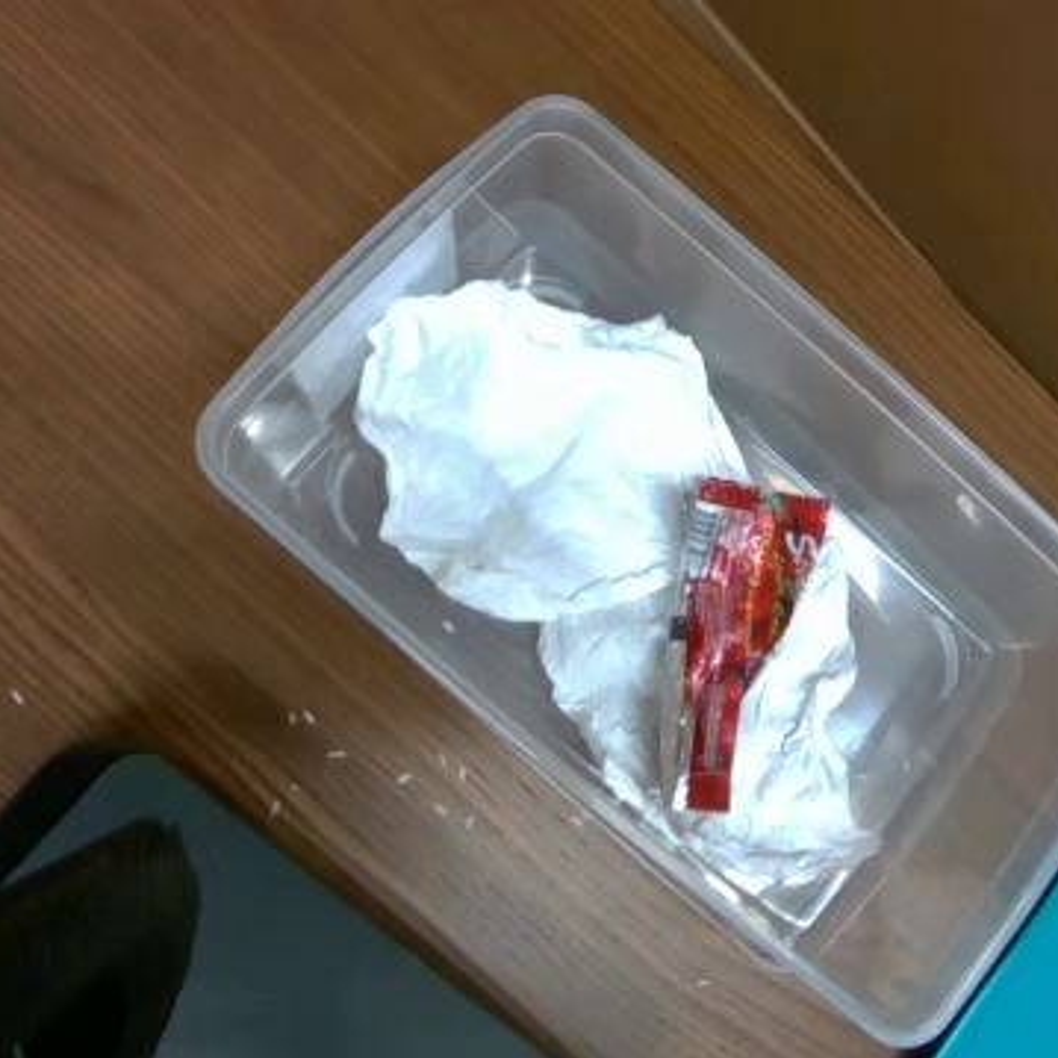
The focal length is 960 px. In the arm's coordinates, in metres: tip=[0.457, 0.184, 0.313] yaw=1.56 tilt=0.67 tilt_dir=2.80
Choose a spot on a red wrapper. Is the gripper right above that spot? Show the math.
Red wrapper: at (755, 531)
Spot straight below the gripper: (464, 738)
Error right in the image ≈ 0.112 m
Error up in the image ≈ 0.086 m
Image right, in the arm's axes = (cos(yaw), sin(yaw)) = (cos(1.56), sin(1.56)) = (0.011, 1.000)
Image up, in the arm's axes = (-sin(yaw), cos(yaw)) = (-1.000, 0.011)
Move = error right · image right + error up · image up = 0.112 · (0.011, 1.000) + 0.086 · (-1.000, 0.011) = (-0.085, 0.113) m
Target = tip + move = (0.457, 0.184) + (-0.085, 0.113) = (0.372, 0.297) m
Length of the move = √((-0.085)² + 0.113²) = 0.141 m
Lined up (within 0.02 m)? 0.141 ≥ 0.02, so no
